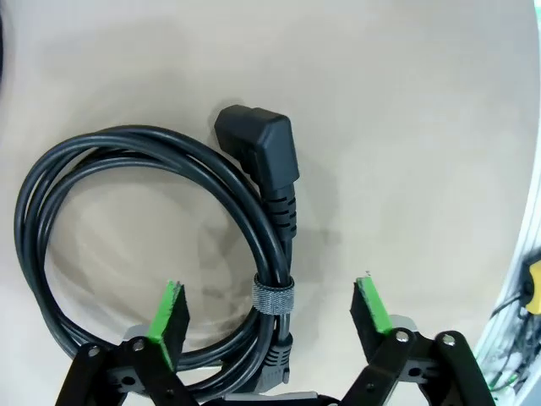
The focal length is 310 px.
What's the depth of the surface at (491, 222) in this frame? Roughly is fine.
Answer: 17 centimetres
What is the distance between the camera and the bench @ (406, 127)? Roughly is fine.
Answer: 14 centimetres
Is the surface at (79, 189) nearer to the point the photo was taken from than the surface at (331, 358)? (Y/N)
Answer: Y
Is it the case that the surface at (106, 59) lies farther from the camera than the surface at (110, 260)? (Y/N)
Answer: N
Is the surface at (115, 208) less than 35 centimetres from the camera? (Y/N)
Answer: Y
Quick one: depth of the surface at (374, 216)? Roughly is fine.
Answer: 16 centimetres
